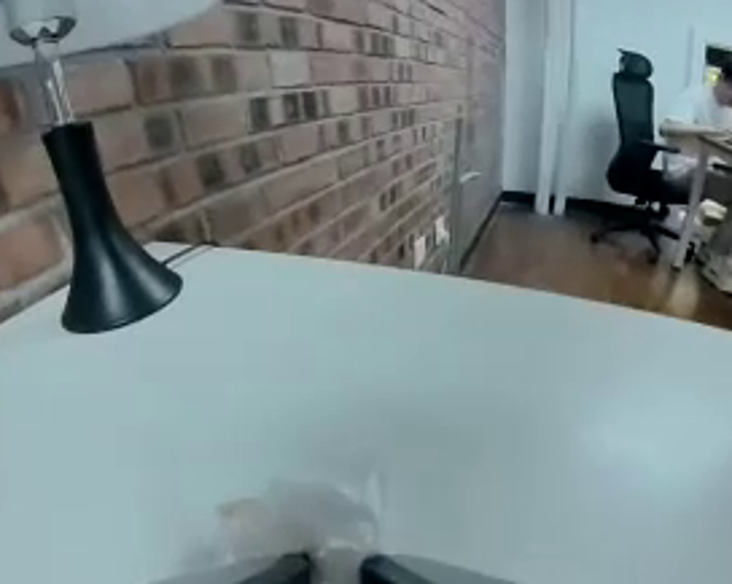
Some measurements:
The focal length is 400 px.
As for the point at (x=647, y=143) and the table at (x=526, y=434), the farther away is the point at (x=647, y=143).
Between the point at (x=523, y=47) and the point at (x=143, y=496), the greater distance from the camera belongs to the point at (x=523, y=47).
From the viewpoint of this photo, the point at (x=6, y=152) is two hundred sixty-six millimetres away.
The vector from the point at (x=647, y=143) to the table at (x=526, y=434) has a length of two thousand four hundred fifty-two millimetres.
